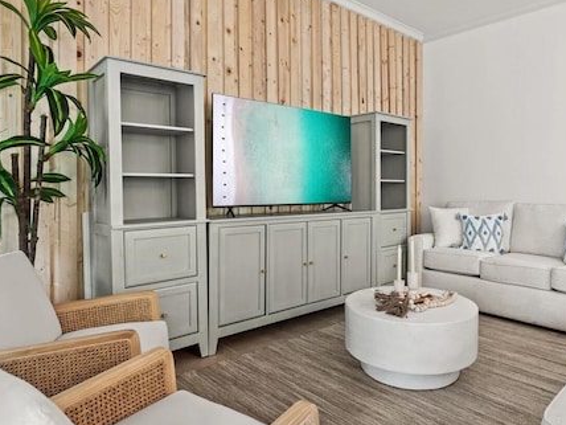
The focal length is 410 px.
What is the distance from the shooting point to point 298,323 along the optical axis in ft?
11.5

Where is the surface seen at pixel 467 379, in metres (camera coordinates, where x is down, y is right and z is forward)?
(0.95, 1.06, 2.32)

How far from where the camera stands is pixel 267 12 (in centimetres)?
360

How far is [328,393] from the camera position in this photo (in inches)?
89.3

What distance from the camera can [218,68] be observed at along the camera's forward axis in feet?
11.1

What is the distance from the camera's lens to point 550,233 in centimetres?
363

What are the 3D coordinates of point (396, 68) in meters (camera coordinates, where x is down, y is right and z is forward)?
(-1.73, 1.36, 4.76)

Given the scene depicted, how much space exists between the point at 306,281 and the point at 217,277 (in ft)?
2.68

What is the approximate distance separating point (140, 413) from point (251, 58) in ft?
9.53

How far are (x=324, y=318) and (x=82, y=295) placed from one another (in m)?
1.84

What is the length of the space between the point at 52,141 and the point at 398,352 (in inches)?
95.5

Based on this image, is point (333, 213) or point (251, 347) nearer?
point (251, 347)

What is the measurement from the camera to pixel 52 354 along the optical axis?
161 cm

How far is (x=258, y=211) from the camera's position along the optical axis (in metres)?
3.65

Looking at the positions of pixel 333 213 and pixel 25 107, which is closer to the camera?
pixel 25 107

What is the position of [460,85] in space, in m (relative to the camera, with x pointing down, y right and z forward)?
(-1.51, 2.11, 4.63)

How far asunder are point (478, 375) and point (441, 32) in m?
4.01

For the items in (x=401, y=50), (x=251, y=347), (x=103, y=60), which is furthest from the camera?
(x=401, y=50)

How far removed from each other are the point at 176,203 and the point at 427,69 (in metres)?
3.62

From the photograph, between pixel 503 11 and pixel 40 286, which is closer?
pixel 40 286

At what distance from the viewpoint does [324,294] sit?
3.59 m

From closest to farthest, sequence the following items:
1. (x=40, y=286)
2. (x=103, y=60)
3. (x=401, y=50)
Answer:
(x=40, y=286) → (x=103, y=60) → (x=401, y=50)

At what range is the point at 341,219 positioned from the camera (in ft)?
12.0
